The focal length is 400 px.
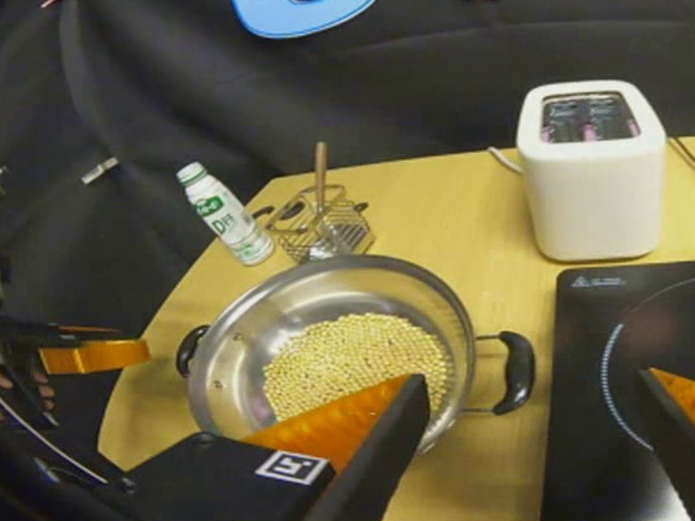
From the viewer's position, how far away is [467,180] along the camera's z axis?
57.0 centimetres

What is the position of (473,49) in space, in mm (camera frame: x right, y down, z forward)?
(192, -448, 609)

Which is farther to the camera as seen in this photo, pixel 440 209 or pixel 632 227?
pixel 440 209

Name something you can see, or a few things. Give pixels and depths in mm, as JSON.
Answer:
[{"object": "pot", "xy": [331, 362], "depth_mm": 363}]

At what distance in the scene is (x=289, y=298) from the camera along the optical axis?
420mm

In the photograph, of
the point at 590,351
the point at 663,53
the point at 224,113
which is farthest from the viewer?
the point at 224,113

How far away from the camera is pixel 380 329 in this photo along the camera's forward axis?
0.363m

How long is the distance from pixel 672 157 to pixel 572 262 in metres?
0.275

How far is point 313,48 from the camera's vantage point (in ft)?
2.345

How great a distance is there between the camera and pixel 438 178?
61.1 centimetres

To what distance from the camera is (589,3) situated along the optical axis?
0.421 meters

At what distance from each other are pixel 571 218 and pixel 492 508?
279 mm

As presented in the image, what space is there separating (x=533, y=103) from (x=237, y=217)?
1.368 ft

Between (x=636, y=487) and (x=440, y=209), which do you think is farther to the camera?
(x=440, y=209)

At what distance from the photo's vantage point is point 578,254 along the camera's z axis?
320 mm

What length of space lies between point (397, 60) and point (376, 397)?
0.756 m

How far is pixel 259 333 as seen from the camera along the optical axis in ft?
1.368

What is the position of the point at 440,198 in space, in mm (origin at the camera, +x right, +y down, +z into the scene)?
(134, -102, 558)
